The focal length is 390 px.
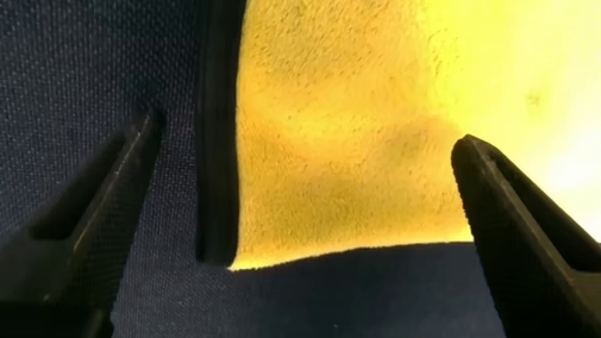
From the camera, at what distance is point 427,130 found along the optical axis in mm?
146

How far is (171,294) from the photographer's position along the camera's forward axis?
6.19 inches

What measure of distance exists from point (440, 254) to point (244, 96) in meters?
0.121

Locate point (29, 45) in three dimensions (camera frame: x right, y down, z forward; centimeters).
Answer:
(-7.5, -3.4, 9.9)

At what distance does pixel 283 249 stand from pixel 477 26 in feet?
0.335

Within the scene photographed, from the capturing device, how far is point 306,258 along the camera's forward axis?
165mm

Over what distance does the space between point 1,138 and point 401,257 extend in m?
0.162

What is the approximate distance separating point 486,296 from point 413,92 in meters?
0.136

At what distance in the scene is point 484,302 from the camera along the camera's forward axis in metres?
0.216

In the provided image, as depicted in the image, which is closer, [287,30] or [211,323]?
[287,30]

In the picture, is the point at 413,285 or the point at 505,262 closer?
the point at 505,262

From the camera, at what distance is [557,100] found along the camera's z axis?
0.493ft

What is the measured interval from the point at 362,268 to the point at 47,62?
0.477 feet

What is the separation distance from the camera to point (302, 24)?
0.114m

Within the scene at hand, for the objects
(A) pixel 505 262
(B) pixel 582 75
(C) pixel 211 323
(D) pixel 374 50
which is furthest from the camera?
(C) pixel 211 323

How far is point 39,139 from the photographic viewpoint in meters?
0.112

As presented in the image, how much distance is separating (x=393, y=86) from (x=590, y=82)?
7.4 cm

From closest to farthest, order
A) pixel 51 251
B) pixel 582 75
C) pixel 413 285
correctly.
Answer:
pixel 51 251 → pixel 582 75 → pixel 413 285

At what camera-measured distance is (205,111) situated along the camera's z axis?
121mm

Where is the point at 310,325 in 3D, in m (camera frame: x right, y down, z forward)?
(0.004, 0.077, 0.189)

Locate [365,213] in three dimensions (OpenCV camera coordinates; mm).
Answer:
(25, 18, 155)

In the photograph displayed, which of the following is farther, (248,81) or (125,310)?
(125,310)

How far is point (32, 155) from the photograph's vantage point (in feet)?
0.372
